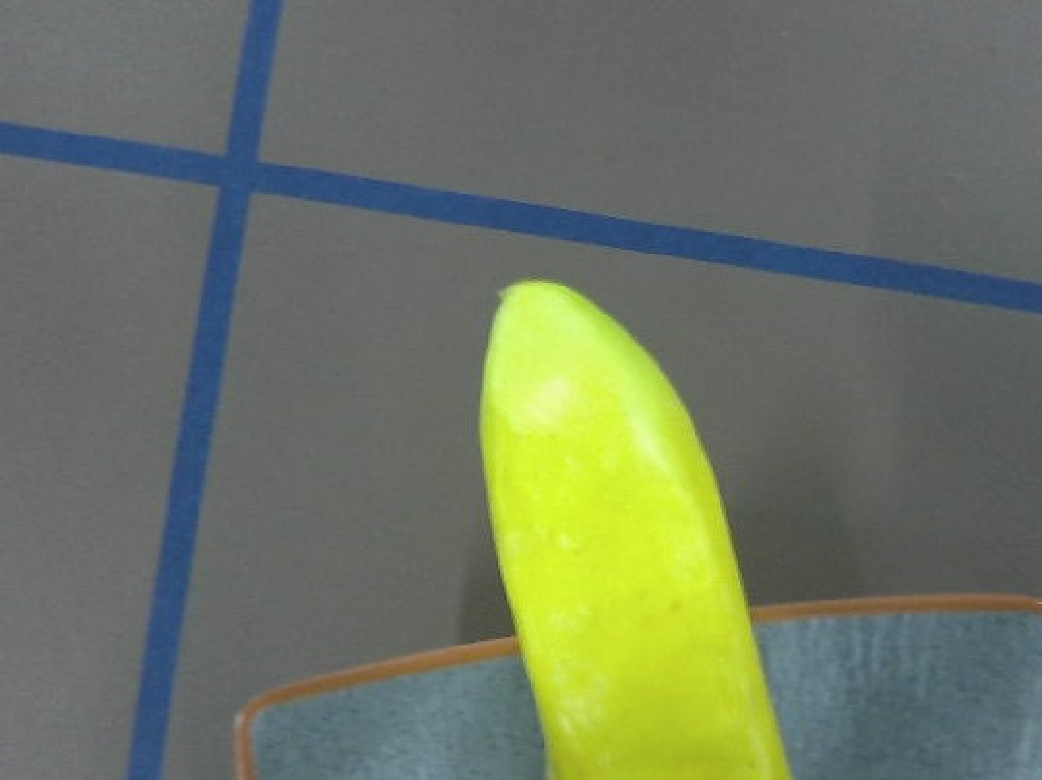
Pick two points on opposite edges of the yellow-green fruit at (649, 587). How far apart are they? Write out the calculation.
Actual size ≈ 3.8 cm
Opposite edges: (514, 615), (736, 570)
Size in pixels = √((736 − 514)² + (615 − 570)²) = 227 px
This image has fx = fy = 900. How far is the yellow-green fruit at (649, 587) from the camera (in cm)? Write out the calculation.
Depth = focal length × actual size / size in pixels = 900 × 3.8 / 227 = 15.1 cm
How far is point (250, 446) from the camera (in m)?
0.28
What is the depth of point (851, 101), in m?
0.30
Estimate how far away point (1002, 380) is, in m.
0.30
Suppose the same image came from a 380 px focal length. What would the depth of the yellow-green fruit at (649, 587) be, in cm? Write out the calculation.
Depth = focal length × actual size / size in pixels = 380 × 3.8 / 227 = 6.4 cm
